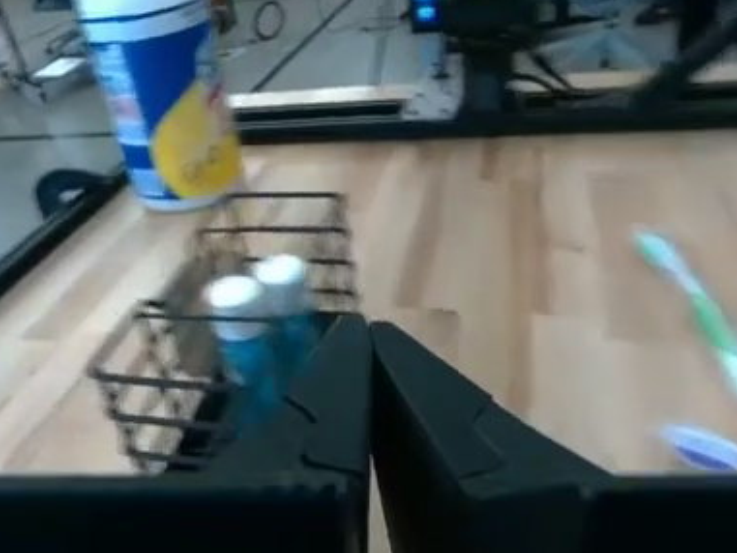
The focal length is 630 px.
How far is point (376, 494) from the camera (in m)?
0.289
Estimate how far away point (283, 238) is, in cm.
52.2
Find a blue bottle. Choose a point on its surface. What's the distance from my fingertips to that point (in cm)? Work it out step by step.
Where the fingertips would meet: at (367, 345), depth ~ 11.0 cm
Blue bottle: at (233, 294), depth ~ 28.4 cm
Forward = object depth - fingertip depth = 28.4 - 11.0 = 17.4 cm
Right of the fingertips ~ -4.5 cm
Down from the fingertips ~ 0.7 cm
Distance = sqrt(forward**2 + right**2 + down**2) = sqrt(17.4**2 + (-4.5)**2 + 0.7**2) = 18.0 cm
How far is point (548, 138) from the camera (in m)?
0.600
